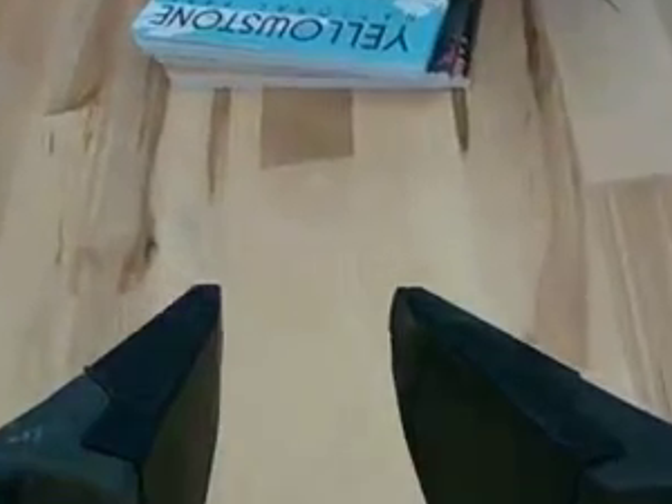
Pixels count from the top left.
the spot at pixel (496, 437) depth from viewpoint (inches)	3
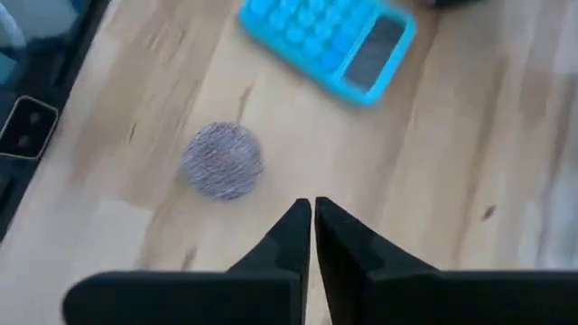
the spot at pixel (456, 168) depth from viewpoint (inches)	13
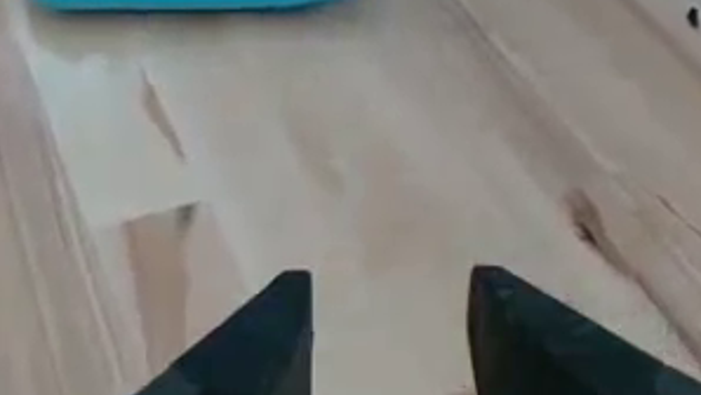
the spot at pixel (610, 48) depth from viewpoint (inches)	15
